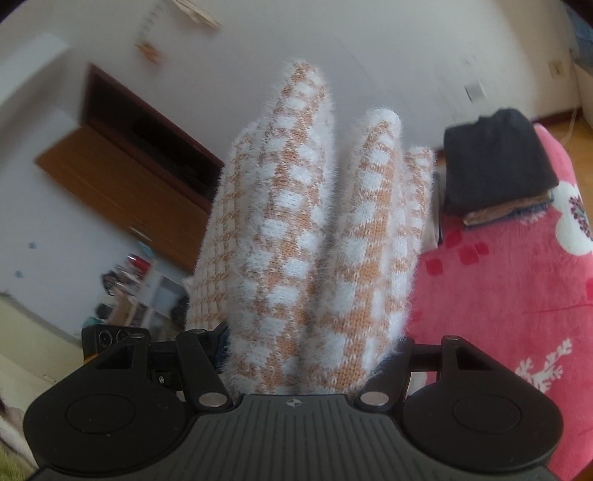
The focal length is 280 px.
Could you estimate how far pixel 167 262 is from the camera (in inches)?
79.20

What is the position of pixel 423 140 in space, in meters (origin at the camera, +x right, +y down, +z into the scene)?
(0.692, -0.621, 1.285)

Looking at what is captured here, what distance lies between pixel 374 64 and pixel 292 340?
133.5cm

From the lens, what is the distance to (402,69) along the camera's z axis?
0.98 meters

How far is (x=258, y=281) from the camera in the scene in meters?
0.08

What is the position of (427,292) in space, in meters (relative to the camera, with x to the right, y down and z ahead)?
(0.288, 0.082, 0.551)

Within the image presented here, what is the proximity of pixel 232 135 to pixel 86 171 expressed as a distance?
1281 millimetres

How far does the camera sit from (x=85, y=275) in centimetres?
175.1

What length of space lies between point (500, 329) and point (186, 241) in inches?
87.29

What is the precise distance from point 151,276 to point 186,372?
2081mm

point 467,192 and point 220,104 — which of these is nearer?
point 467,192

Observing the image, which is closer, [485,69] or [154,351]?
[154,351]

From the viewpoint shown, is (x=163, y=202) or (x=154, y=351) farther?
(x=163, y=202)

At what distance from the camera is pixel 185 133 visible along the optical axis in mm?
1704

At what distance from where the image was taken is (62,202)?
1.68m

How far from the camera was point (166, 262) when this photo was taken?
1999 mm

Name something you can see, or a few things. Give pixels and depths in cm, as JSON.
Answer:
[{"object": "brown wooden cabinet", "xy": [122, 178], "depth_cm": 194.5}, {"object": "sweater", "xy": [314, 240], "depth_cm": 8.5}]

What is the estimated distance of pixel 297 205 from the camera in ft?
0.28
